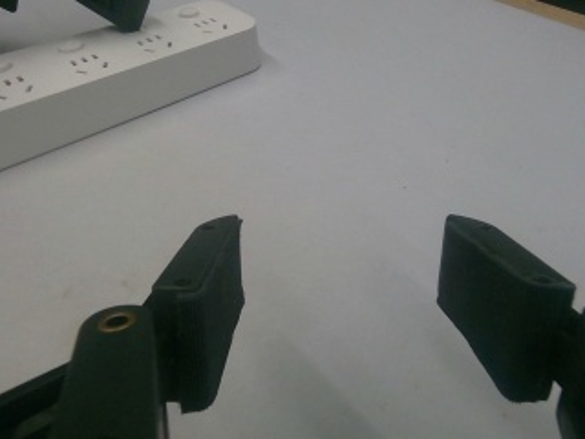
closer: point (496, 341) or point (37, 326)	Point (496, 341).
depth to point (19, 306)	6.3 inches.
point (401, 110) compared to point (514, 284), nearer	Point (514, 284).
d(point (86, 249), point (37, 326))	1.5 inches.
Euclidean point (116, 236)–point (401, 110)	7.3 inches.
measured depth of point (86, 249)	7.1 inches.
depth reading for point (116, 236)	7.3 inches.
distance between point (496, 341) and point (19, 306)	6.8 inches.
